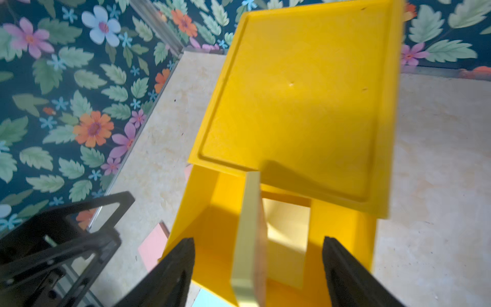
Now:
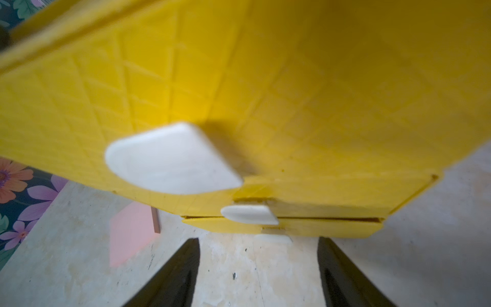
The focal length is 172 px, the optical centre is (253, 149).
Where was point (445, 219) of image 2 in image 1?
[392, 205]
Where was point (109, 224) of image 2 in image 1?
[181, 174]
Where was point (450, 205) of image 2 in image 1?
[398, 198]
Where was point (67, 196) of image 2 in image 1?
[144, 149]
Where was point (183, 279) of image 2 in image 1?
on the gripper
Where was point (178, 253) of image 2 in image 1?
on the gripper
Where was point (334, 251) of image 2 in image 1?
on the gripper
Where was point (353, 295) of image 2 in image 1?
on the gripper
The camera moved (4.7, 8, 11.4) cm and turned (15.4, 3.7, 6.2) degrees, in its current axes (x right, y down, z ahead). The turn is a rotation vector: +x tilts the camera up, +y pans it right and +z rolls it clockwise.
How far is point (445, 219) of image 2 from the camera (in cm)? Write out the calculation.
Match in image 1: (392, 205)
Lens distortion: small
Corrected for the turn = (392, 205) rotated by (-15.4, -3.7, -6.2) degrees = (398, 241)
Disparity in x = 398 - 445 = -47 px
Pixels from centre = 398 - 253 = 145 px
Depth = (focal length * move right - pixels from centre * move ahead) / disparity = (172 * 4.7 - 145 * 11.4) / (-47) = (808.4 - 1653) / (-47) = -844.6 / (-47) = 18.0 cm
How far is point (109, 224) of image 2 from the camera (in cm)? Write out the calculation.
Match in image 1: (181, 174)
Lens distortion: small, but non-square pixels can throw off triangulation
Depth by eye ≈ 30.4 cm
